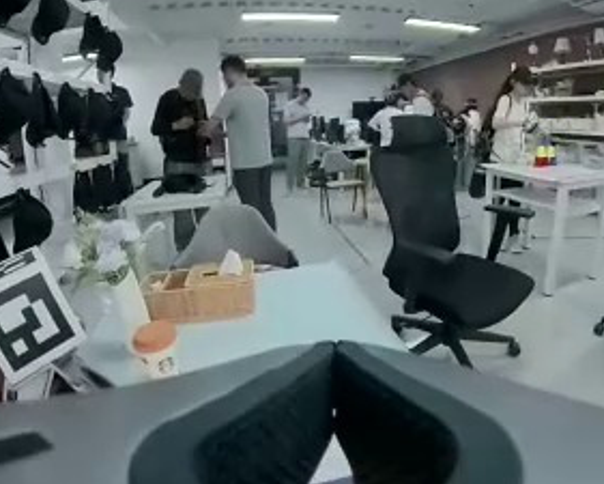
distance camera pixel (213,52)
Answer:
500.8 centimeters
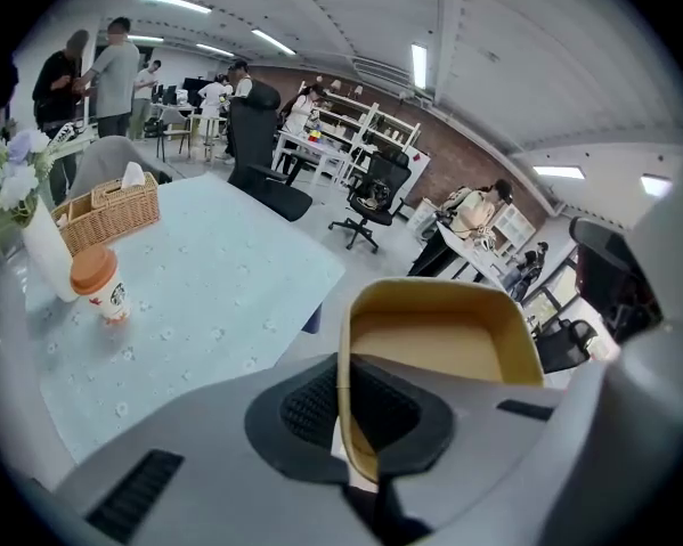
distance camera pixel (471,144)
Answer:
270.9 centimeters
